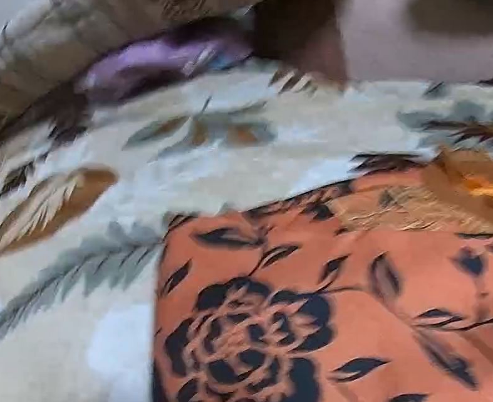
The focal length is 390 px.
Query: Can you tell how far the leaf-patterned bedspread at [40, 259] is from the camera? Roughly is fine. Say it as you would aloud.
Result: two hundred sixty-six millimetres
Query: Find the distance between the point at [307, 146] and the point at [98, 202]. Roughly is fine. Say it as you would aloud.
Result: one hundred eighty-two millimetres
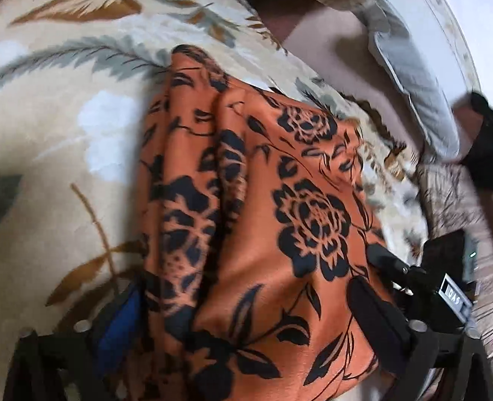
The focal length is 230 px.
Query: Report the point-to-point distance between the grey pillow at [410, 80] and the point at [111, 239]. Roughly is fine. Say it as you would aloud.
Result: six hundred forty-seven millimetres
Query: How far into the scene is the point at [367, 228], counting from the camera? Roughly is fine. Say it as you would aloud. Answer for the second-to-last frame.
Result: two hundred twelve millimetres
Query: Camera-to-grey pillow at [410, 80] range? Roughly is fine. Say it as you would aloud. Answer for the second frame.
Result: four hundred five millimetres
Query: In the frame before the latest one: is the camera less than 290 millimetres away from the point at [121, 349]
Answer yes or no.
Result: yes
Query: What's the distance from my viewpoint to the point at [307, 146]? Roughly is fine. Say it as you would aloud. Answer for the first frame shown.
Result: three hundred thirty-three millimetres
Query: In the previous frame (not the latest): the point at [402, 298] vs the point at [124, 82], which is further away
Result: the point at [124, 82]
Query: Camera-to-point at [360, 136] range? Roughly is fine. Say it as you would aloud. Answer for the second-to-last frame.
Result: three hundred forty-six millimetres
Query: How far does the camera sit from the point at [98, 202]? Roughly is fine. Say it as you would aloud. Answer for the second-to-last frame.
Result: three hundred eight millimetres
